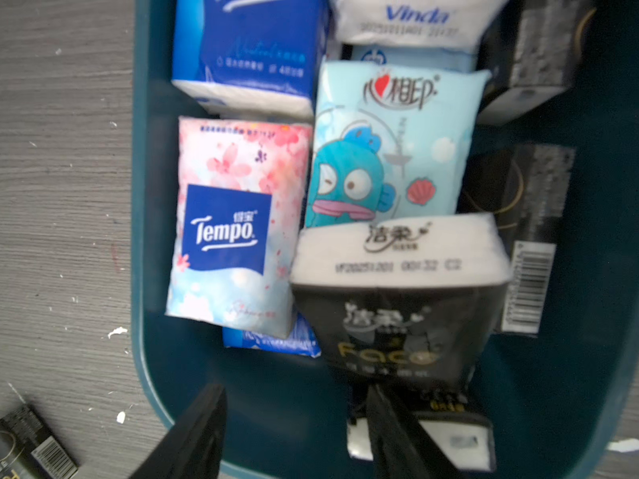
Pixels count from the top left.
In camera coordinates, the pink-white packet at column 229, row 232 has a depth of 9.5 cm.
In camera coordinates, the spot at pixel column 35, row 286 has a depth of 17.9 cm.
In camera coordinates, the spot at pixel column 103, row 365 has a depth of 18.2 cm.
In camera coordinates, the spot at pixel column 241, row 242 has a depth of 9.5 cm.
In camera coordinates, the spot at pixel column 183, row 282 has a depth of 9.8 cm.
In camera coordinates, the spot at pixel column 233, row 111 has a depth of 10.8 cm.
